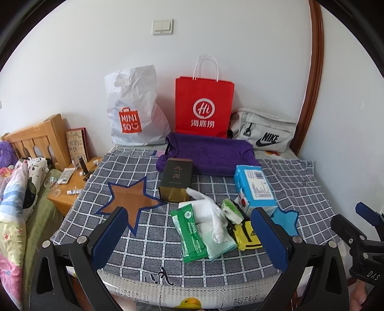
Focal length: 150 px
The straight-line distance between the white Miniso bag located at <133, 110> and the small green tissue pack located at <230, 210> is 44.0 centimeters.
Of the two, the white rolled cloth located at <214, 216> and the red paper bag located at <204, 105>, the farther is the red paper bag.
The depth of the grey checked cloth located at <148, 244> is 28.8 centimeters.
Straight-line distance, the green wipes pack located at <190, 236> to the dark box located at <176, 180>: 14.3 centimeters.
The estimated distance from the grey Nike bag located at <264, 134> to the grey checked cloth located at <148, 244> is 61.2 centimeters.
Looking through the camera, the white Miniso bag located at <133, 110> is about 46.3 centimeters away.
